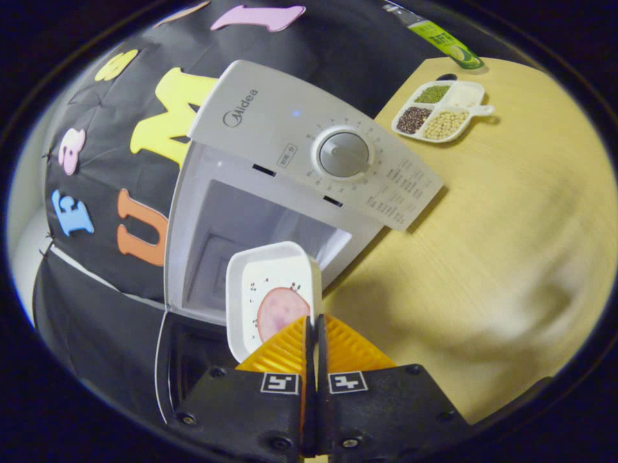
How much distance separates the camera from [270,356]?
8.6 centimetres

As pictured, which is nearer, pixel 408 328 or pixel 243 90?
pixel 243 90

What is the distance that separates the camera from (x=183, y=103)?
377 mm

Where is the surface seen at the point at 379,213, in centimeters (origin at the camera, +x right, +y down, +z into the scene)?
(6.9, -2.1, 19.3)

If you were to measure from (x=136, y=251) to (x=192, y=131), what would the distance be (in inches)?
28.32

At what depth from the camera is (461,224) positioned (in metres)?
0.17

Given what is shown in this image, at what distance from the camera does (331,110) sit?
0.12 metres

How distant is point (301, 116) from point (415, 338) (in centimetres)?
24.5

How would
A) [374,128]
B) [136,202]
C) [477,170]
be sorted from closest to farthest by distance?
[374,128], [477,170], [136,202]

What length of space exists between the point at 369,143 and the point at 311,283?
13.2 centimetres

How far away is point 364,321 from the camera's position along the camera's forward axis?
231 millimetres

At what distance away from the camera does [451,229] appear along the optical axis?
176mm

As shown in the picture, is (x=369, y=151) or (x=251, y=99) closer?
(x=251, y=99)

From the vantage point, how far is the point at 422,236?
0.21 metres

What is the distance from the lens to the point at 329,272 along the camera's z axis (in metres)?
0.29

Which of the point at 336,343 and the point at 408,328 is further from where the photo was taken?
the point at 408,328

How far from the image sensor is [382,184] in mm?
172

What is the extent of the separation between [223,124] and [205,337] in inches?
14.07

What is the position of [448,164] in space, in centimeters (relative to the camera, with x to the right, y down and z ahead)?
(17.1, -9.4, 19.7)

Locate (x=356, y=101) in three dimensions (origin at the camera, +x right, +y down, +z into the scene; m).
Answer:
(0.126, -0.395, 0.433)

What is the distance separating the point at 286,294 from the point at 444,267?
0.16m

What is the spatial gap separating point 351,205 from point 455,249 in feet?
0.38

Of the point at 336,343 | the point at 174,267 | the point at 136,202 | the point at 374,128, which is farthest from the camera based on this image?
the point at 136,202
